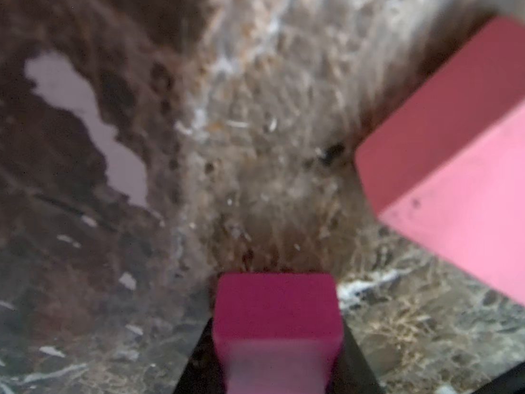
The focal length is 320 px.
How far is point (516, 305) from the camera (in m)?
0.093
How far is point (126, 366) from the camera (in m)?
0.115
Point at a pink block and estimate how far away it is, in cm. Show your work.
Location: (277, 322)
Endpoints: (216, 348), (340, 348)
Size in pixels = 340 − 216 = 124 px
Real size ≈ 2.8 cm
Depth = focal length × real size ÷ size in pixels = 320 × 2.8 ÷ 124 = 7.2 cm
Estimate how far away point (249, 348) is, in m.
0.071
